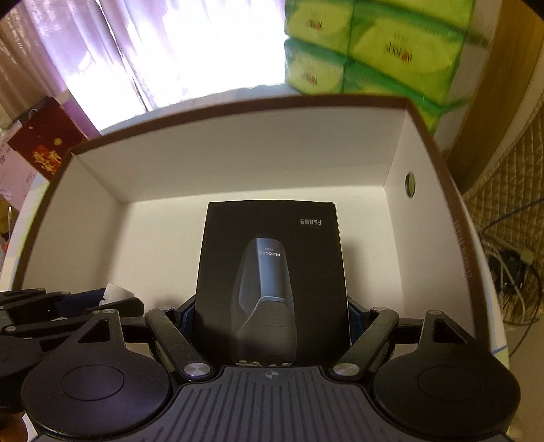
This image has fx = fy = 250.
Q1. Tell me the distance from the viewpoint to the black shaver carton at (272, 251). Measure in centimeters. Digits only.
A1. 11.9

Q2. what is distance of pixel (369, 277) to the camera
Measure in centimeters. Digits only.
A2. 21.6

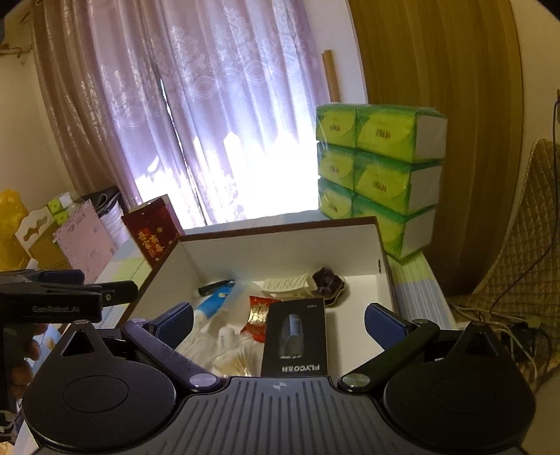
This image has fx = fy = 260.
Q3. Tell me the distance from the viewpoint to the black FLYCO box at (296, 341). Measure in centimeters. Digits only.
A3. 30.8

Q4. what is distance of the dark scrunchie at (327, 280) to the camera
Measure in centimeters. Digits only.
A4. 39.6

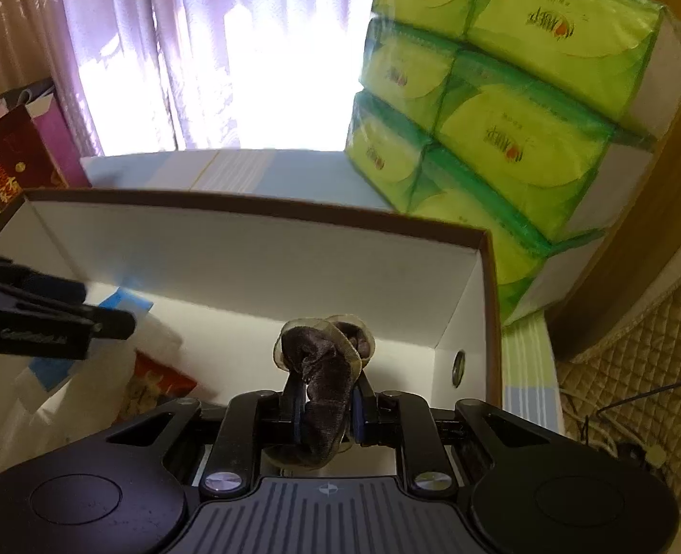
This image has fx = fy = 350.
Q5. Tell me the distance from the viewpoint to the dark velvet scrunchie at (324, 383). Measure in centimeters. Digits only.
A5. 11.7

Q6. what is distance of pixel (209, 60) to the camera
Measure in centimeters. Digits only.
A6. 102.3

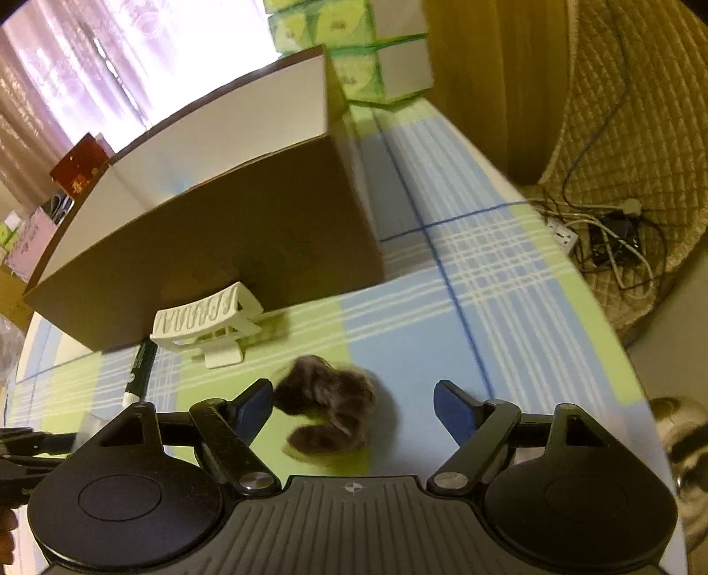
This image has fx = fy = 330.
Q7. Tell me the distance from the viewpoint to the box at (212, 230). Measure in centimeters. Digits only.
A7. 17.4

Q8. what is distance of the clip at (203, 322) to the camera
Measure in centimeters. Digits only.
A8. 20.8

